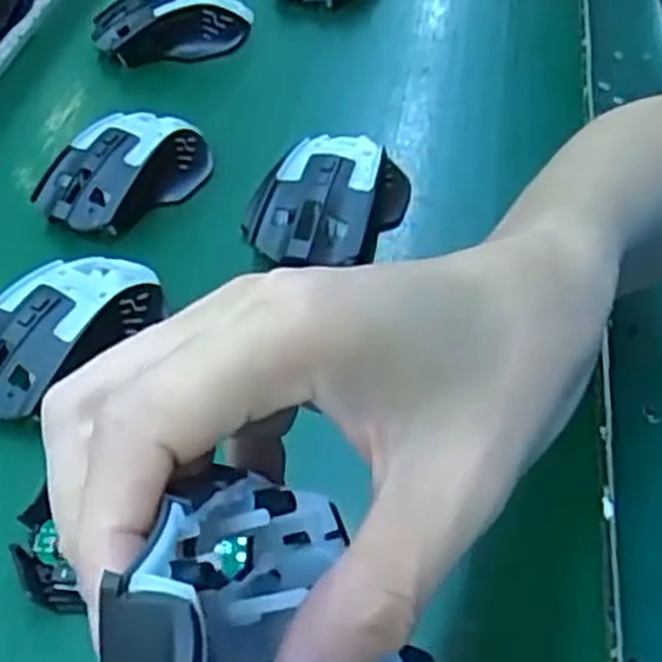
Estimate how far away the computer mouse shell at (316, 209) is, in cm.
47.8
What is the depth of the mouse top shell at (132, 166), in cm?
50.9
